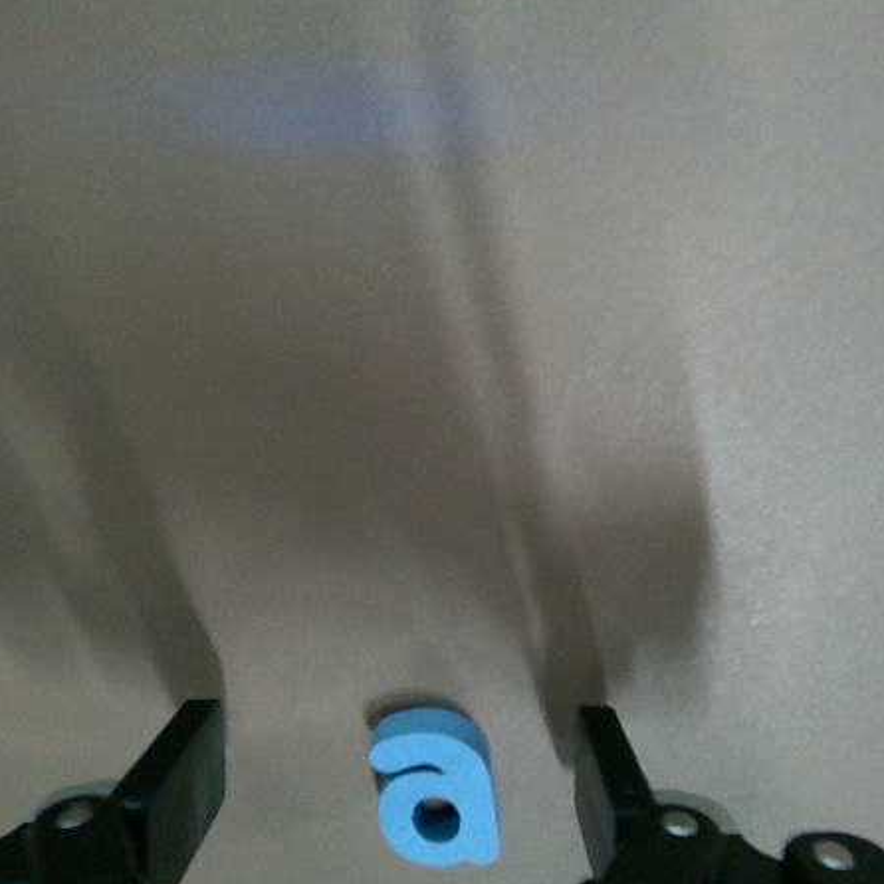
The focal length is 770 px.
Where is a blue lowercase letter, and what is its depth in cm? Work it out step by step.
Pixel: (433, 783)
Endpoints: (421, 704), (447, 866)
Span in pixels = √((447 − 421)² + (866 − 704)²) = 164 px
True span ≈ 3.4 cm
Distance from the camera = focal length × true span / span in pixels = 770 × 3.4 / 164 = 16.0 cm
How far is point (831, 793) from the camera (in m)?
0.15
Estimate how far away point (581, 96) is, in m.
0.12
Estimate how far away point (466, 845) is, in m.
0.15
